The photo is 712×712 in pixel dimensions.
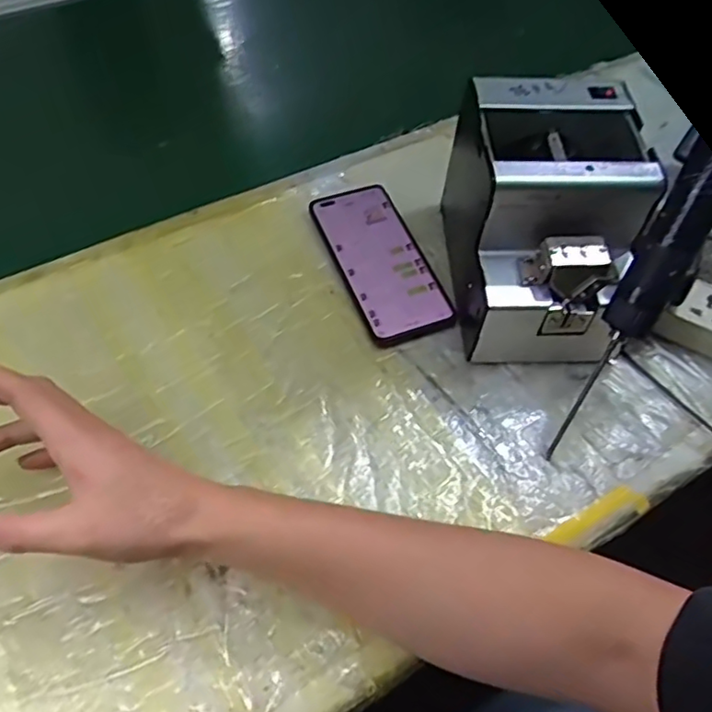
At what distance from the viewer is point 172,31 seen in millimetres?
1127

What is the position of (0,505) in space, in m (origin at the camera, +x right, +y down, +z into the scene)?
(-0.240, 0.101, 0.435)

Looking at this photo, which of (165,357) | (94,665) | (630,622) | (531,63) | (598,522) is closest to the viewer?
(630,622)

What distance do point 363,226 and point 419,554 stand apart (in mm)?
306

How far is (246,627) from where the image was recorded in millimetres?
406

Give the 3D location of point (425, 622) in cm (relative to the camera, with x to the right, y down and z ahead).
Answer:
(4.1, 15.6, 37.7)

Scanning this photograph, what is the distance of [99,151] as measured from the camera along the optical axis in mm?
1275

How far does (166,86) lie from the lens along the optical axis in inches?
46.83

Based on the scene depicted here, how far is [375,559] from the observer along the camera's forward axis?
0.373 metres

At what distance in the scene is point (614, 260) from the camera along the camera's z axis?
0.466 m

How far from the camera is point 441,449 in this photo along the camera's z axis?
478 millimetres

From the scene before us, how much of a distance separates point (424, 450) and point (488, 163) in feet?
0.688

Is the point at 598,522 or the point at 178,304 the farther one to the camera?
the point at 178,304

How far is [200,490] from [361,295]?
0.736 ft

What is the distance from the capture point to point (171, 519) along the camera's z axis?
1.180 ft

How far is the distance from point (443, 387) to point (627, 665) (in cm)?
22.7

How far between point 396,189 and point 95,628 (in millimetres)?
466

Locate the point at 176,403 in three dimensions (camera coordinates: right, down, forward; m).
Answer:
(-0.135, 0.036, 0.484)

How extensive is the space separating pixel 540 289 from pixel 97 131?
1.119m

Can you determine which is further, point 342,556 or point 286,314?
point 286,314

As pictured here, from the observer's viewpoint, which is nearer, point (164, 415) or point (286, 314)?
point (164, 415)

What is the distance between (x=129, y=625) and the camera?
401mm

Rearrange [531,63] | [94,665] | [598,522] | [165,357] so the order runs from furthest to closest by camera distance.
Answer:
[531,63], [165,357], [598,522], [94,665]
